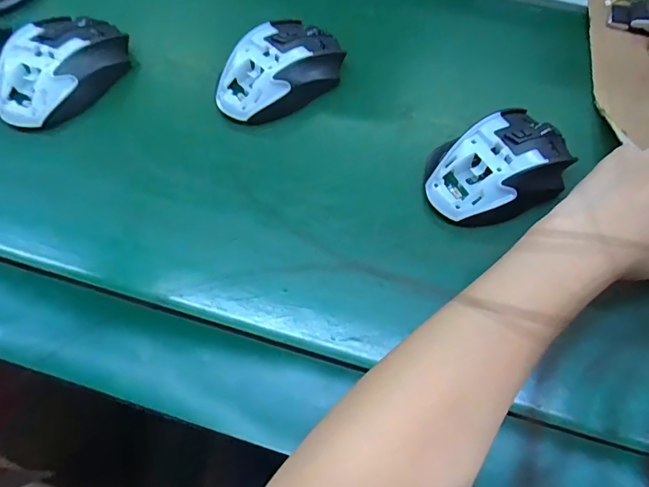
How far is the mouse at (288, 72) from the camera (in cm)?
37.8
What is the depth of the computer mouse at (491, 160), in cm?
33.4
